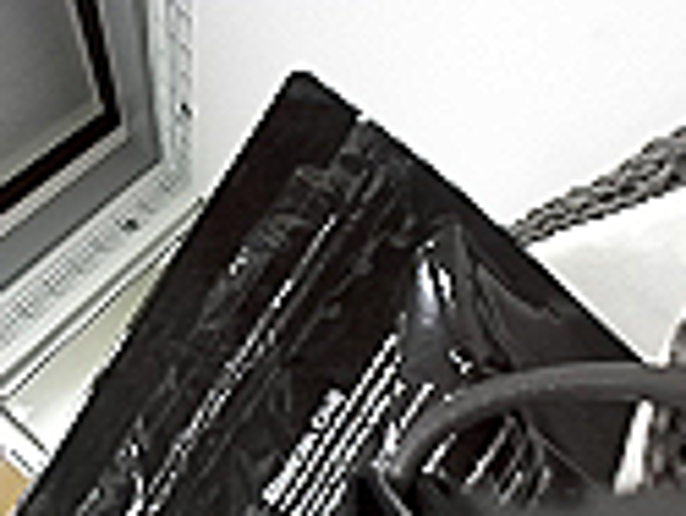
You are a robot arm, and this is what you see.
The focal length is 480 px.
> How big is the depth gap between the spot at (260, 90) and the spot at (304, 57) in cm? Roughly is fine. Use a full sentence.
The depth offset of the spot at (260, 90) relative to the spot at (304, 57) is 14 centimeters.
> Estimate the distance that separates the spot at (304, 57) and the spot at (343, 68). I need it in cm. Roughly is fine. Use a full sentence.
The straight-line distance between the spot at (304, 57) and the spot at (343, 68) is 9 centimeters.
> How far back from the lens is the spot at (343, 68) in cm? Roughly is fine. Tell me briefly.
The spot at (343, 68) sits 81 centimeters from the camera.
> Give me the range from the camera to the spot at (343, 63). I need it in cm. Roughly is fine. Use a full sentence.
Relative to the camera, the spot at (343, 63) sits at a depth of 80 centimeters.
> The spot at (260, 90) and the spot at (343, 63): distance in cm? Roughly is fine. Use a full sentence.
The distance from the spot at (260, 90) to the spot at (343, 63) is 26 centimeters.
